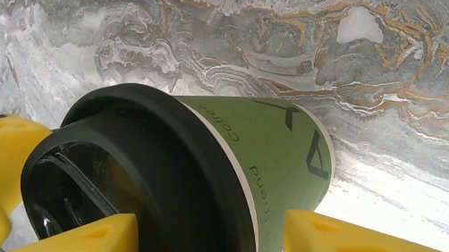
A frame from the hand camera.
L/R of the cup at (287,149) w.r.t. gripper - right
